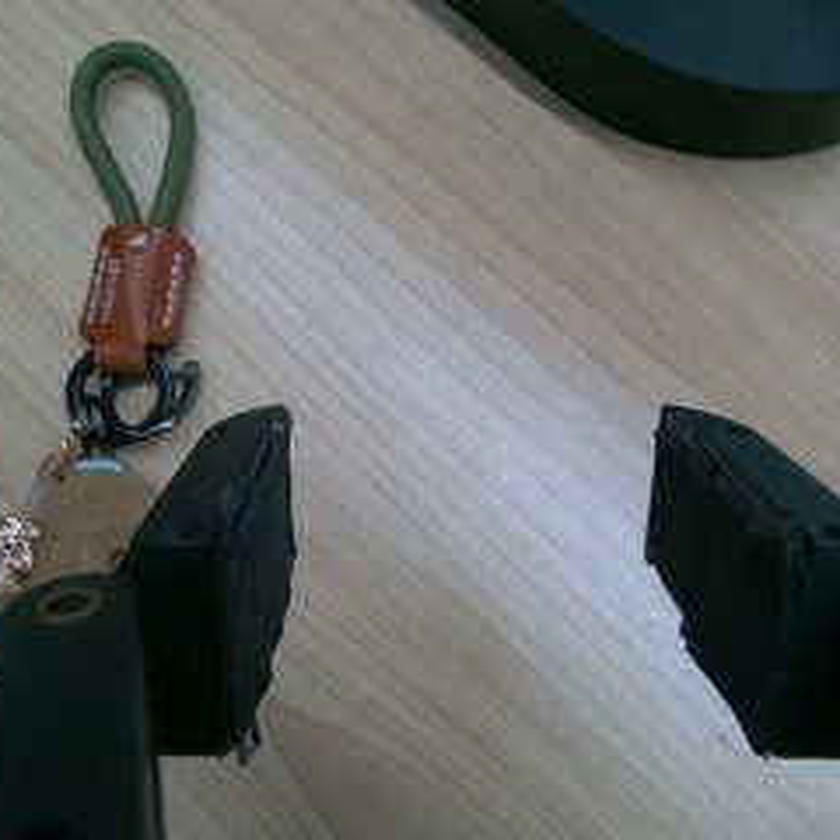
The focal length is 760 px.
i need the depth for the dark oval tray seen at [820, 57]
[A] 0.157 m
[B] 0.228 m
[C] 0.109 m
[B] 0.228 m
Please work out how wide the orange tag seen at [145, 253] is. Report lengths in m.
0.024 m.
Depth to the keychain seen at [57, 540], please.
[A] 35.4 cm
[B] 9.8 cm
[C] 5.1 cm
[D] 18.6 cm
[D] 18.6 cm
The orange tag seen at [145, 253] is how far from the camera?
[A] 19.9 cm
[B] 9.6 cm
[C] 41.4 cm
[A] 19.9 cm
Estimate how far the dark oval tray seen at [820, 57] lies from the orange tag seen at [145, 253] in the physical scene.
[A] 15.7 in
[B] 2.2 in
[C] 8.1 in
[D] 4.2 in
[C] 8.1 in
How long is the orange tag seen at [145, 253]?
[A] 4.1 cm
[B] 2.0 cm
[A] 4.1 cm
